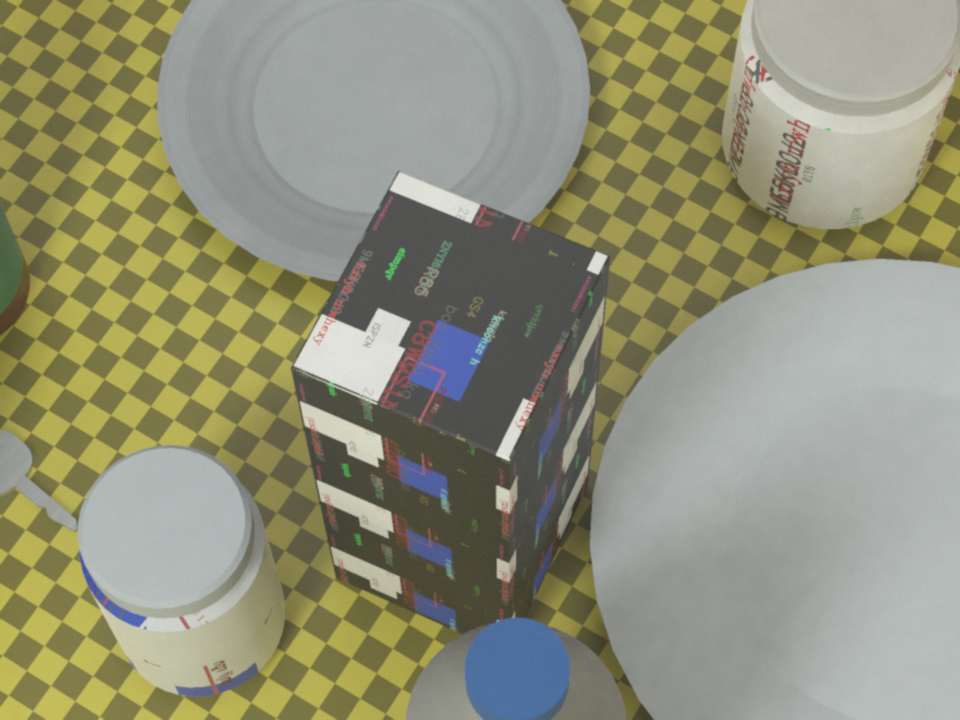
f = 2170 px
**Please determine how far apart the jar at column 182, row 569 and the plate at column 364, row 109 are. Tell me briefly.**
It comes to 27.0 centimeters.

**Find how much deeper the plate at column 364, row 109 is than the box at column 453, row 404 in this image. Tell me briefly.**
The plate at column 364, row 109 is farther by 27.3 centimeters.

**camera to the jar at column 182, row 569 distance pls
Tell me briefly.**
74.1 centimeters or so.

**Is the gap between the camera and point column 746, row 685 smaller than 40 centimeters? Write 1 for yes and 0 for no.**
0

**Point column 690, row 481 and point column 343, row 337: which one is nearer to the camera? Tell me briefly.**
Point column 343, row 337 is closer to the camera.

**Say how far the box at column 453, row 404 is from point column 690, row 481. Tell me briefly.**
Approximately 21.8 centimeters.

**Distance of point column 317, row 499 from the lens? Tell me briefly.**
86.6 centimeters, roughly.

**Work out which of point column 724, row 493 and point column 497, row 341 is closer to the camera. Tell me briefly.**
Point column 497, row 341, by the look of it.

